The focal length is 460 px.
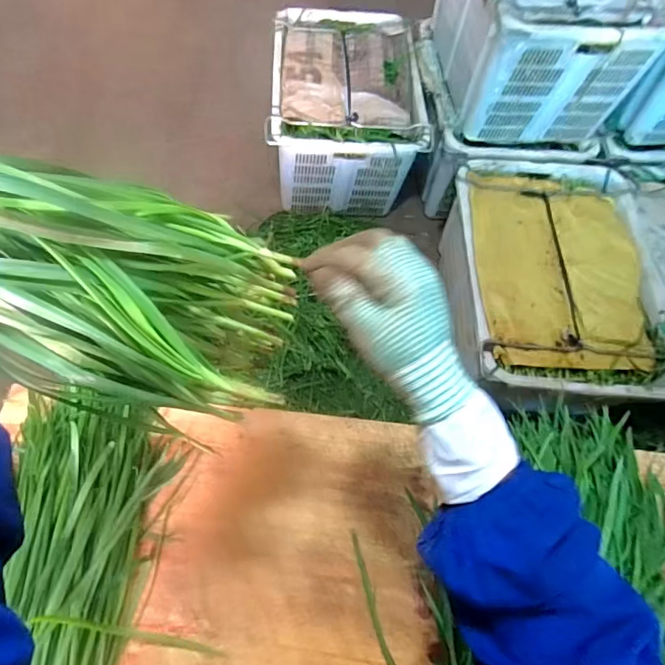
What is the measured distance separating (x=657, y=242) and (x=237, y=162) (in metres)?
1.47

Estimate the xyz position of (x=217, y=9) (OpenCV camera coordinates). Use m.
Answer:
(-0.604, -1.685, 2.291)

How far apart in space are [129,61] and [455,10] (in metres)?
1.53

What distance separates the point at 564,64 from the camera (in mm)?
1191

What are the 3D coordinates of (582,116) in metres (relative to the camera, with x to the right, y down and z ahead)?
(0.716, -0.628, 1.381)

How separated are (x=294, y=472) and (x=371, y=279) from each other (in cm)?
45.2

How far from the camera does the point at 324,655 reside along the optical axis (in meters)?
0.59

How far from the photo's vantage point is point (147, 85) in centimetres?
202.8

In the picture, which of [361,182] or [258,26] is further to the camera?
[258,26]

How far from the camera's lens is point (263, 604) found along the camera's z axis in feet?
1.98

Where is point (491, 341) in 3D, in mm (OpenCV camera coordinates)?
(378, 21, 1147)

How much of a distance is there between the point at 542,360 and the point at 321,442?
2.339 feet

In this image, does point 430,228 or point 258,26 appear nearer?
point 430,228

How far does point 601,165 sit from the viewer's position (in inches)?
58.11

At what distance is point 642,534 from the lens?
66.1 cm

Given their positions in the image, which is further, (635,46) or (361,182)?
(361,182)

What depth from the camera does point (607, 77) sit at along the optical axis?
1.25 metres

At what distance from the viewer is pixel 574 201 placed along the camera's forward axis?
1347mm

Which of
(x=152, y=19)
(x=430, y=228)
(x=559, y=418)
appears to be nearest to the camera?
(x=559, y=418)

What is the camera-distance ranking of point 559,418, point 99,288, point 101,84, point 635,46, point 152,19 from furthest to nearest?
point 152,19 → point 101,84 → point 635,46 → point 559,418 → point 99,288

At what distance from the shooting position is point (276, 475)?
0.67 m

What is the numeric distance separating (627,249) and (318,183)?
0.91 metres

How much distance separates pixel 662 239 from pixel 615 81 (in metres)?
0.45
